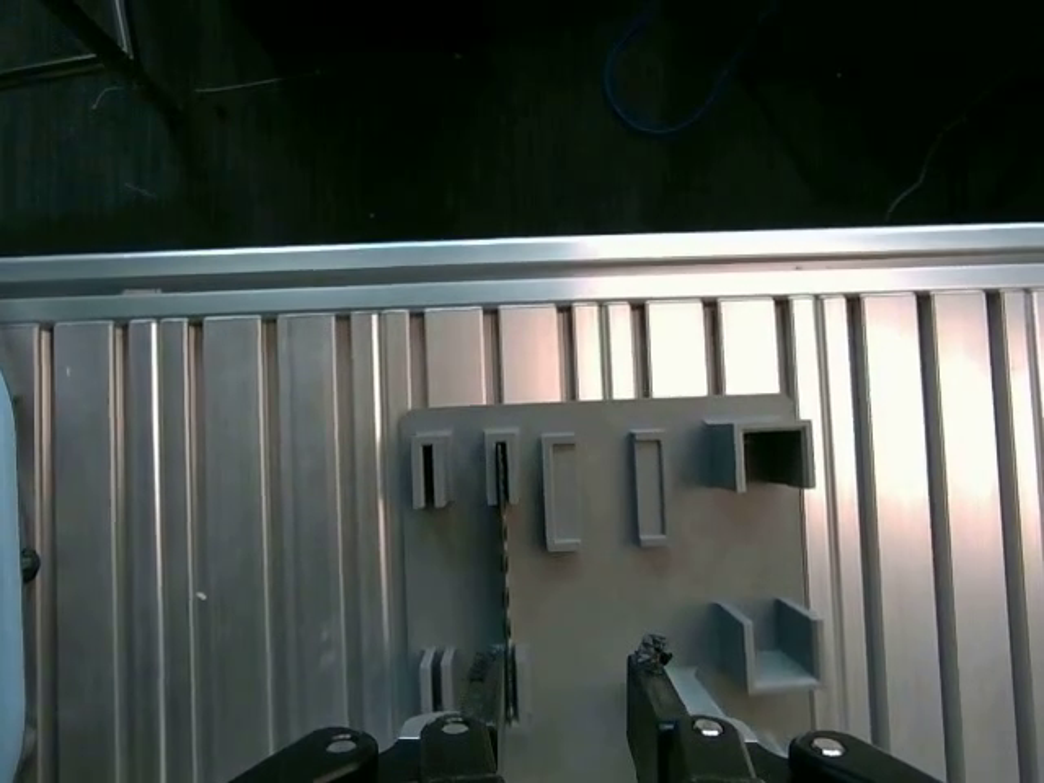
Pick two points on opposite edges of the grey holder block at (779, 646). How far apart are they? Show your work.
Actual span ≈ 4.9 cm
Edges: (718, 650), (820, 644)
Span in the image = √((820 - 718)² + (650 - 644)²) = 102 px
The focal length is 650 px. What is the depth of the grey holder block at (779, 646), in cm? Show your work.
Depth = focal length · actual span / span in the image = 650 · 4.9 / 102 = 31.2 cm
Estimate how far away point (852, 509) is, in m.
0.346
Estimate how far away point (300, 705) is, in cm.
33.7
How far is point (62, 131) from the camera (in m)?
1.152
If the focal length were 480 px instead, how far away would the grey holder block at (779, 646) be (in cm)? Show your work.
Depth = focal length · actual span / span in the image = 480 · 4.9 / 102 = 23.1 cm
